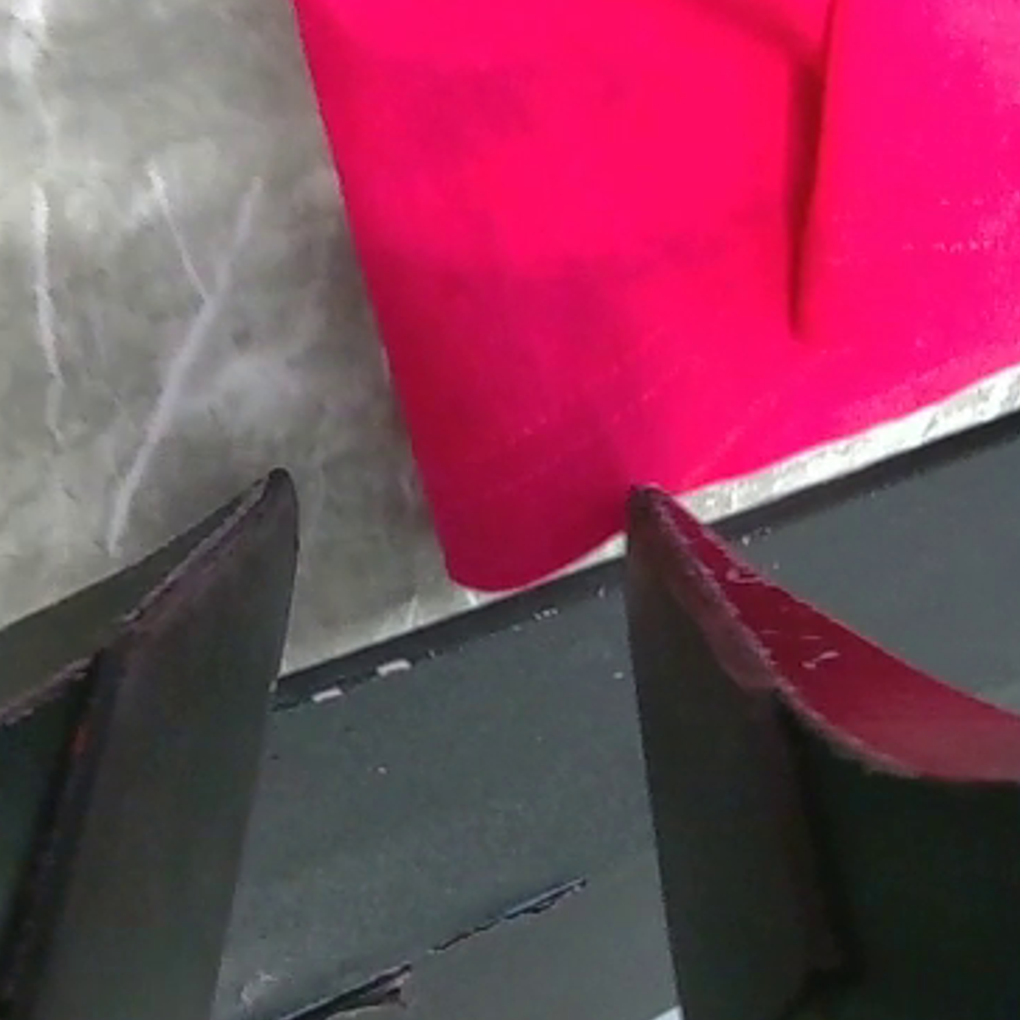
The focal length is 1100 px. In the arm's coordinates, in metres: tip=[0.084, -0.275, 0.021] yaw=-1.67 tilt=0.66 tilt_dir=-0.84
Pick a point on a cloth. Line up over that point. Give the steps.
Cloth: pixel (791, 60)
Spot straight below the gripper: (449, 499)
Offset right in the image ~ 0.052 m
Offset up in the image ~ 0.055 m
Image right, in the arm's axes = (cos(yaw), sin(yaw)) = (cos(-1.67), sin(-1.67)) = (-0.099, -0.995)
Image up, in the arm's axes = (-sin(yaw), cos(yaw)) = (0.995, -0.099)
Move = offset right * image right + offset up * image up = 0.052 * (-0.099, -0.995) + 0.055 * (0.995, -0.099) = (0.050, -0.057) m
New position = tip + move = (0.084, -0.275) + (0.050, -0.057) = (0.134, -0.332) m
Distance to move = sqrt(0.050**2 + (-0.057)**2) = 0.076 m
Lined up to begin with (within 0.02 m)? 0.076 >= 0.02, so no
